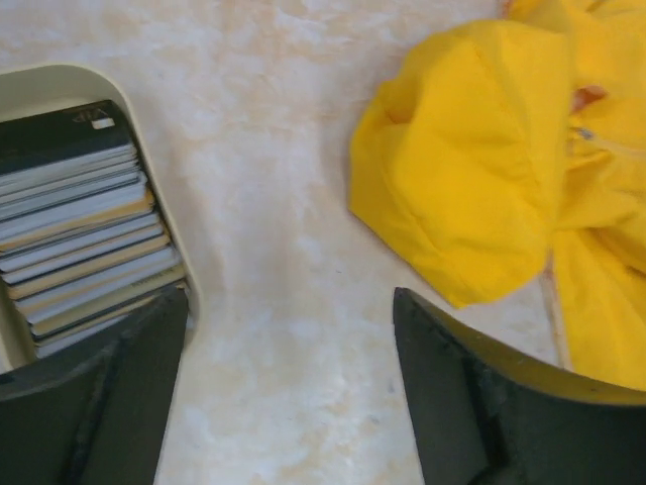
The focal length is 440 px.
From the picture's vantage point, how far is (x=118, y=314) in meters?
0.233

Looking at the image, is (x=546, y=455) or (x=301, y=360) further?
(x=301, y=360)

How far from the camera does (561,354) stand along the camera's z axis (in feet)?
1.195

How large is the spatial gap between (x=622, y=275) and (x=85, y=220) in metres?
0.424

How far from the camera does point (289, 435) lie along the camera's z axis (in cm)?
27.7

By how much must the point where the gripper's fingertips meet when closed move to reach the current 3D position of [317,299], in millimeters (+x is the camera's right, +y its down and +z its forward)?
(7, 20, 155)

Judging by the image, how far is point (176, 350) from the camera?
13.0 cm

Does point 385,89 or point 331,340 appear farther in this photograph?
point 385,89

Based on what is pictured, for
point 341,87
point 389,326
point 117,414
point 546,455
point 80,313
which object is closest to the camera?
point 546,455

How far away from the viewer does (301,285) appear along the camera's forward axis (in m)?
0.301

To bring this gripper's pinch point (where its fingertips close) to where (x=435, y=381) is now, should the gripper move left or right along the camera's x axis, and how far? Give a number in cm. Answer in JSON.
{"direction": "right", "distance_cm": 3.9}

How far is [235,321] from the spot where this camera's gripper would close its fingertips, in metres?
0.143

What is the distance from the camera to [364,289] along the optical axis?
0.318 m

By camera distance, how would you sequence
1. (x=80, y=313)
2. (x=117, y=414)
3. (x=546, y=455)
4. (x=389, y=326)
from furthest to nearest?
(x=389, y=326), (x=80, y=313), (x=117, y=414), (x=546, y=455)

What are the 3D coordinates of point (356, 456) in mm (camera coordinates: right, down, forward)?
(22, 141, 289)

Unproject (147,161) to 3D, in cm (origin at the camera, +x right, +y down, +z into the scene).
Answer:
(-10.4, -4.8, 25.0)

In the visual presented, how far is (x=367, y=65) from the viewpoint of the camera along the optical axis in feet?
1.196

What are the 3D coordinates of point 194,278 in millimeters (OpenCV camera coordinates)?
(-78, 22, 257)

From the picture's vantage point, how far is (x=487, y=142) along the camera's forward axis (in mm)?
298

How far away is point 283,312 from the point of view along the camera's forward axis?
293mm

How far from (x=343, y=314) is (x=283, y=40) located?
217 millimetres

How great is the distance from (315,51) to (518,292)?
255 millimetres

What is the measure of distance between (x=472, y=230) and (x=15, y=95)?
305 millimetres

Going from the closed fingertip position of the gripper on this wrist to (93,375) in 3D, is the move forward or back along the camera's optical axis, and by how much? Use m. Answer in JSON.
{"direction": "back", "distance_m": 0.073}

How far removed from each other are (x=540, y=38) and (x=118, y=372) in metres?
0.345

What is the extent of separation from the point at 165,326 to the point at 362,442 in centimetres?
21.7
